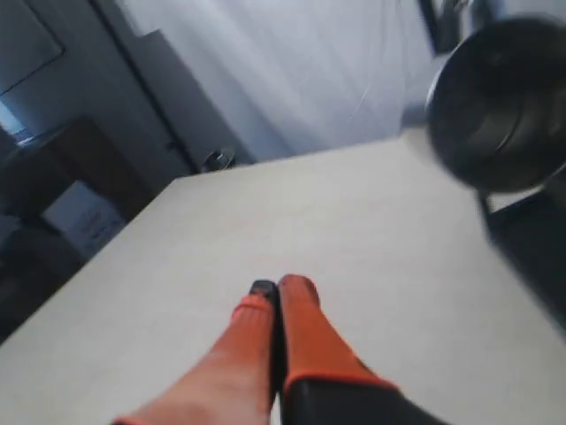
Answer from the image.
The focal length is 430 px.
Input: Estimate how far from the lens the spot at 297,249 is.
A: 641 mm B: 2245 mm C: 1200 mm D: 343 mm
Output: A: 641 mm
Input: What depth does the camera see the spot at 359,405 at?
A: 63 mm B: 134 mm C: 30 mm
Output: A: 63 mm
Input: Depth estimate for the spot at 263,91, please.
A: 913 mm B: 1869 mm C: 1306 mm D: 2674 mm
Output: A: 913 mm
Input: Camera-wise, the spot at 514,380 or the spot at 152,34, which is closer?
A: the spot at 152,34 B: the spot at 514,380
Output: B: the spot at 514,380
